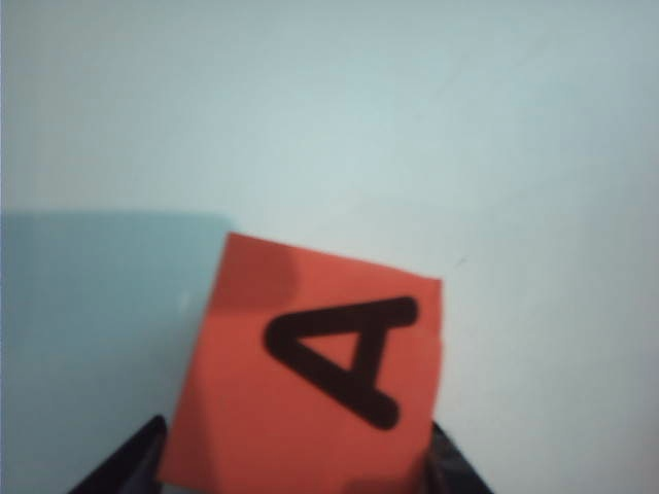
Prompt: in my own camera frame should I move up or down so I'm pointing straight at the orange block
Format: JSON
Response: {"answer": "up"}

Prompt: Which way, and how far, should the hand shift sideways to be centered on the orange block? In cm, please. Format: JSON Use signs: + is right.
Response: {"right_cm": 0.3}

